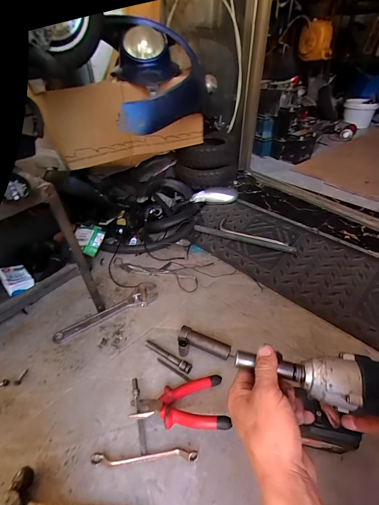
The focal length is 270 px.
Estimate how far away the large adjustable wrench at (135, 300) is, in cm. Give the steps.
Edge pixels: (57, 344), (156, 287)
Physical span parallel to the image plane ≈ 30.8 cm
Span in pixels = √((156 − 57)² + (344 − 287)²) = 114 px
Distance = focal length × physical span / span in pixels = 270 × 30.8 / 114 = 72.9 cm
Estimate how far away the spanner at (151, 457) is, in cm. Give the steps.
Edge pixels: (90, 460), (197, 454)
Physical span parallel to the image plane ≈ 18.9 cm
Span in pixels = √((197 − 90)² + (460 − 454)²) = 107 px
Distance = focal length × physical span / span in pixels = 270 × 18.9 / 107 = 47.7 cm
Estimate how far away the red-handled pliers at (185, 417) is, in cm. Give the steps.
Edge pixels: (130, 417), (229, 417)
Physical span parallel to the image plane ≈ 19.5 cm
Span in pixels = 229 − 130 = 99 px
Distance = focal length × physical span / span in pixels = 270 × 19.5 / 99 = 53.2 cm
